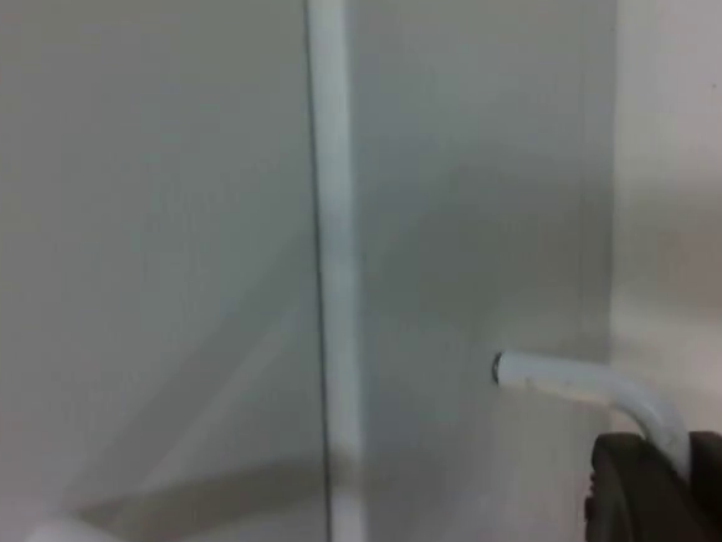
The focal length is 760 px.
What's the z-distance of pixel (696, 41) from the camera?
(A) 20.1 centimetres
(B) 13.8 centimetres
(B)
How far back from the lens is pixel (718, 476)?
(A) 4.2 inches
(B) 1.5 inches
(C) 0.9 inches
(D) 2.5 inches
(A)
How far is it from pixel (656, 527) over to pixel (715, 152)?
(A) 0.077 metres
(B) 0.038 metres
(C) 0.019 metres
(A)
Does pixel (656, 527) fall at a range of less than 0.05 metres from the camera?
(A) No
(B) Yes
(A)
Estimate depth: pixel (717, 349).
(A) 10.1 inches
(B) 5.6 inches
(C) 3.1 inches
(B)
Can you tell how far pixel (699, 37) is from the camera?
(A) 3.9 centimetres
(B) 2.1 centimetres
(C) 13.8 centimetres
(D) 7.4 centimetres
(C)
